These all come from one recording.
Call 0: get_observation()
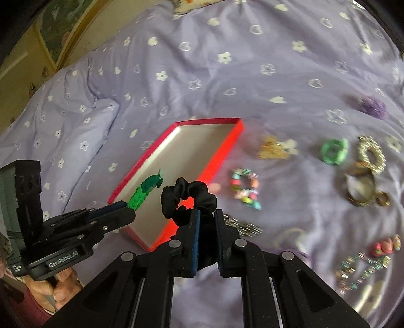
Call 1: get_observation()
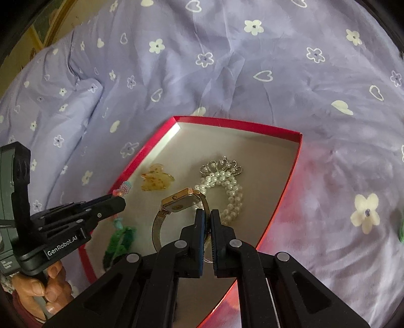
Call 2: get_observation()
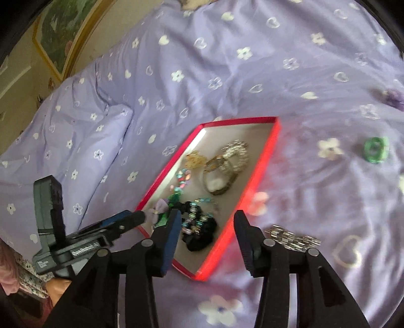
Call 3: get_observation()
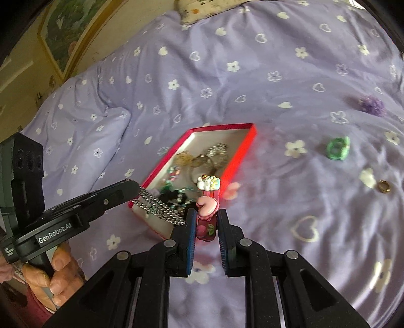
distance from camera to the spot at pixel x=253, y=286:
0.047m
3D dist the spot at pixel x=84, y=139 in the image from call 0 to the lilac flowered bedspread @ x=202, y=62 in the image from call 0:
0.583m
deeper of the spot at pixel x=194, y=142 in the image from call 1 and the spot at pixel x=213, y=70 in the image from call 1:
the spot at pixel x=213, y=70 in the image from call 1
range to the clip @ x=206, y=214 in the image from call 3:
0.116m
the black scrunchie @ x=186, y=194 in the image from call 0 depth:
0.145m
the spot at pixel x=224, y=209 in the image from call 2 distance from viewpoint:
0.222m
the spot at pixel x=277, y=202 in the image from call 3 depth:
0.205m
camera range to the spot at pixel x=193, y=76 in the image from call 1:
0.293m
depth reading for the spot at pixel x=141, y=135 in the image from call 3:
0.620m
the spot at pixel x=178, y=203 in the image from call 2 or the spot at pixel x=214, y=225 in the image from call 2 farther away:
the spot at pixel x=178, y=203 in the image from call 2
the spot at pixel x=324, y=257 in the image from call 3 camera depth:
0.117m
